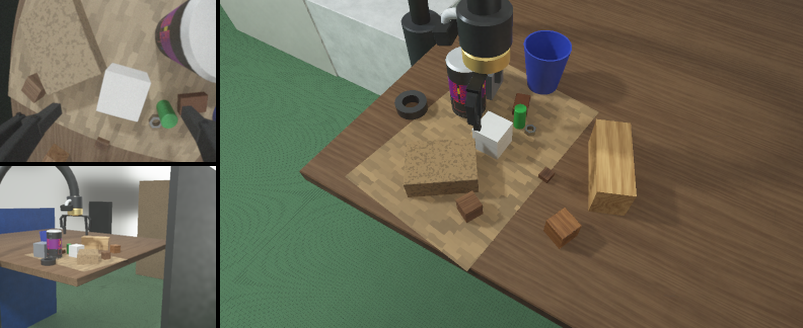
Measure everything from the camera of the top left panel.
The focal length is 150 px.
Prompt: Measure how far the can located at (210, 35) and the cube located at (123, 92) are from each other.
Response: 111 mm

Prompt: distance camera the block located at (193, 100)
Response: 187 mm

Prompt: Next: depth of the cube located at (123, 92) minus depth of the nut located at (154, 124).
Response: -56 mm

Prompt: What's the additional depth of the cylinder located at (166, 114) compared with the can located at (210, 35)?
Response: 99 mm

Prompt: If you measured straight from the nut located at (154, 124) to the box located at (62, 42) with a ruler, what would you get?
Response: 178 mm

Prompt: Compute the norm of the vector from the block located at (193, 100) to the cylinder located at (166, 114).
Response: 54 mm

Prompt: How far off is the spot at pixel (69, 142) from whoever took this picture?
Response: 265 mm

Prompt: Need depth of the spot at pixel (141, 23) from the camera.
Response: 187 mm

